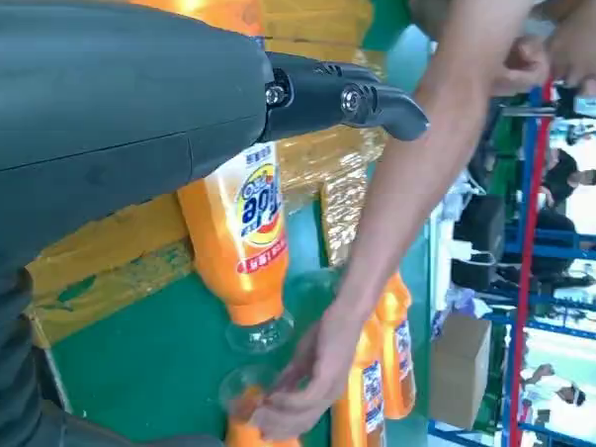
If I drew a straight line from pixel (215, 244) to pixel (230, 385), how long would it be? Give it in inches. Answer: 6.7 in
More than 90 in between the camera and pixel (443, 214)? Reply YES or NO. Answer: NO
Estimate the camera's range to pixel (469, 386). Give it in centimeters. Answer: 100.4 cm
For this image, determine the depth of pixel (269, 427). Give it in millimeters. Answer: 385 mm
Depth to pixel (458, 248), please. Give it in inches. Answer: 38.4 in
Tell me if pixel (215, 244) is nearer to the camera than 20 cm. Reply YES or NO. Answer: NO
